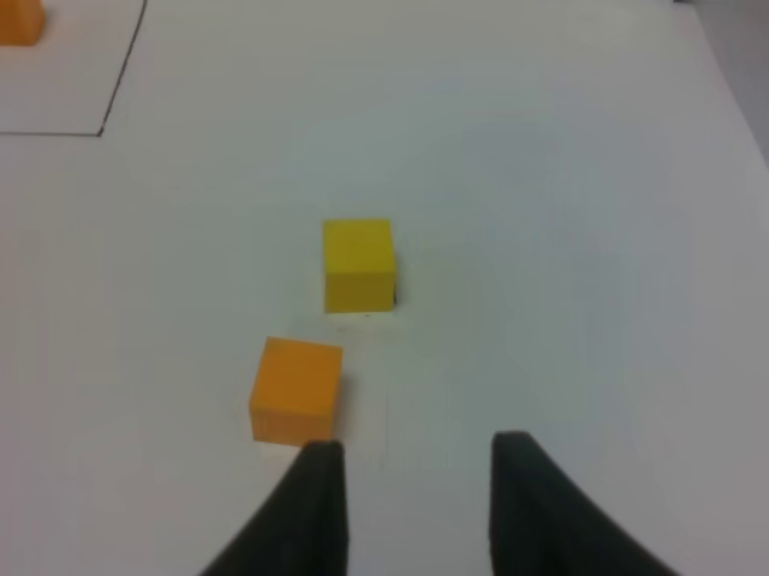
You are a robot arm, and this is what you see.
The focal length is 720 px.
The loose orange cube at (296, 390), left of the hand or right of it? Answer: left
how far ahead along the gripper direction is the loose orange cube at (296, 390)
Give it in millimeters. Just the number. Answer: 210
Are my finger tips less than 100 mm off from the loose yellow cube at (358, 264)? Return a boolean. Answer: false
